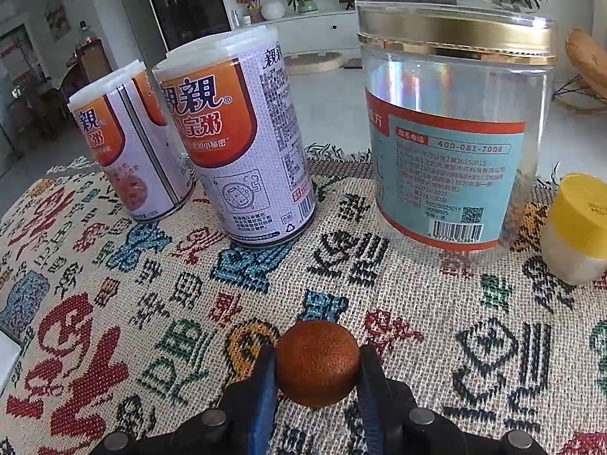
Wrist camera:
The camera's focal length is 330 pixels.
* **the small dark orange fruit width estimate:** 2.9 cm
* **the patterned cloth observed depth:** 16.7 cm
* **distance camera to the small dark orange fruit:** 10.8 cm
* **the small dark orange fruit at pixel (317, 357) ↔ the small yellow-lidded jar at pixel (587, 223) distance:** 13.5 cm
